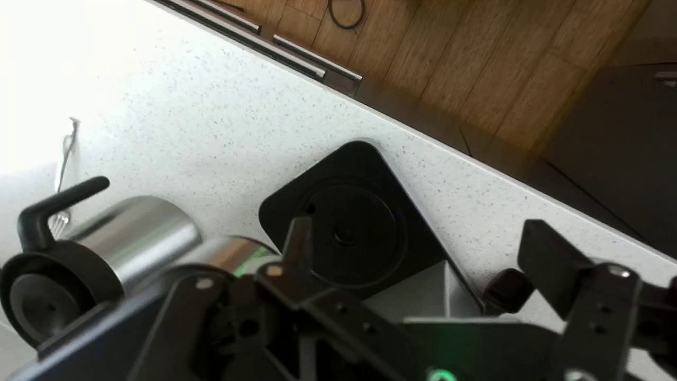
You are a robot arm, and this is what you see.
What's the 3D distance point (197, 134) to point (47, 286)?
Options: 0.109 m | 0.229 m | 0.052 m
0.229 m
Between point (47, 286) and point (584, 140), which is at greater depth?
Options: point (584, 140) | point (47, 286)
point (584, 140)
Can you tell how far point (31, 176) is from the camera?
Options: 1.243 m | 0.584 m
0.584 m
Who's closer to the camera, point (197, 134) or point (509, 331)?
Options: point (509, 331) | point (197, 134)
point (509, 331)
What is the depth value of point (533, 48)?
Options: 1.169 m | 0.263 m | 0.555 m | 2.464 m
1.169 m
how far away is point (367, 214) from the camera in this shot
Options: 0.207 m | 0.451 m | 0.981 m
0.451 m
